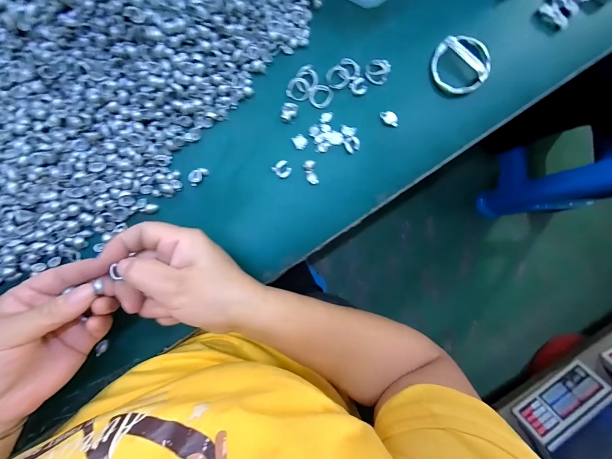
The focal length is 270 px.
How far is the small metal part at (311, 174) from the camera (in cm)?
27.8
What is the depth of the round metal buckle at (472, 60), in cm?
29.2
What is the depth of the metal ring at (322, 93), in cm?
27.8
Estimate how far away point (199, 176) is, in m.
0.26
